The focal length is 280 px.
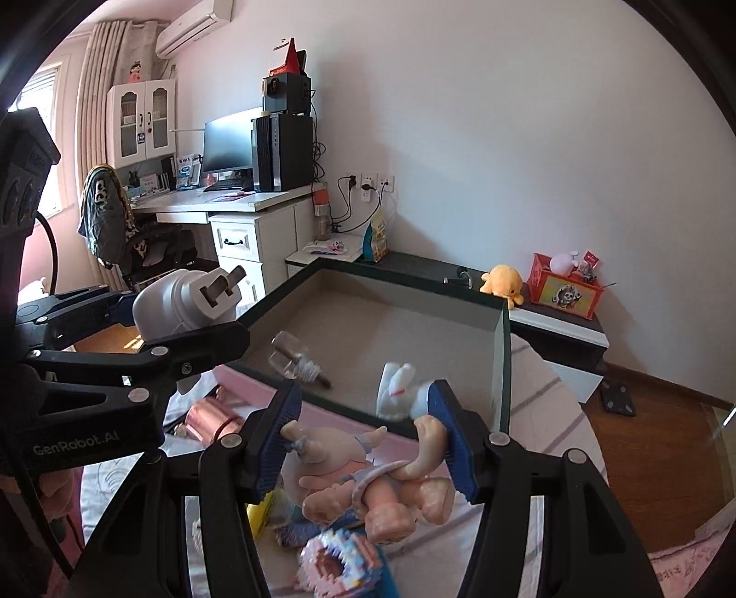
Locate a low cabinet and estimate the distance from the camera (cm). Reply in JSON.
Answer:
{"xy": [552, 322], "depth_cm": 94.7}

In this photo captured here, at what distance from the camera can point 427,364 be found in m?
0.317

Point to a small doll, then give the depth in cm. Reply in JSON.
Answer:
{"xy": [364, 474], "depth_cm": 10.4}

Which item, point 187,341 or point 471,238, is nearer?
point 187,341

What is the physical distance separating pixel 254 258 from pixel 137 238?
896 mm

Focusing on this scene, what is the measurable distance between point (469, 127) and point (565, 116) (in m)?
0.473

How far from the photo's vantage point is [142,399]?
61 millimetres

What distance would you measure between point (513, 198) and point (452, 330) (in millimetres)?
1055

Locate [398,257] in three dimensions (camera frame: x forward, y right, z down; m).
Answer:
(1.377, 0.176, -0.285)

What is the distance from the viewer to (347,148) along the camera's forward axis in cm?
125.2

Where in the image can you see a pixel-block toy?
[331,566]

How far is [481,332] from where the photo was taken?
36.7 centimetres

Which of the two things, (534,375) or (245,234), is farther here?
(245,234)

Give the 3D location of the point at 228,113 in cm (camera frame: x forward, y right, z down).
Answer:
(136.8, -88.6, -133.0)

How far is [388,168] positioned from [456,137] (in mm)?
360

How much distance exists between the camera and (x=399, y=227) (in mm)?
1369

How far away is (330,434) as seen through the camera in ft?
0.391

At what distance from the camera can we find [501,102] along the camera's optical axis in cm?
86.5

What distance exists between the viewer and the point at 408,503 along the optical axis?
0.299ft

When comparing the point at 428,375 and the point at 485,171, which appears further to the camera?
the point at 485,171
